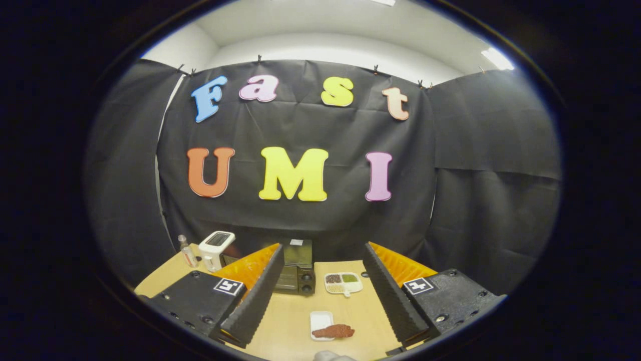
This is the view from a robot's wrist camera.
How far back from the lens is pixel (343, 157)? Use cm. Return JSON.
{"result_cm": 82.4}
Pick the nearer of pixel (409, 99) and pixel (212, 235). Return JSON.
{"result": "pixel (212, 235)"}
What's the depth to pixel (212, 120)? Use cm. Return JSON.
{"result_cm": 71.6}
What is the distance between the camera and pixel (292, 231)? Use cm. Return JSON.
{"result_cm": 79.5}
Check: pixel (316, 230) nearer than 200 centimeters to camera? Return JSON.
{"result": true}
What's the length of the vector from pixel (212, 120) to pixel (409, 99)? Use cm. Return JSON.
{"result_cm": 130.2}
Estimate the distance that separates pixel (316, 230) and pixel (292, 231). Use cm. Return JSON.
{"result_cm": 12.7}
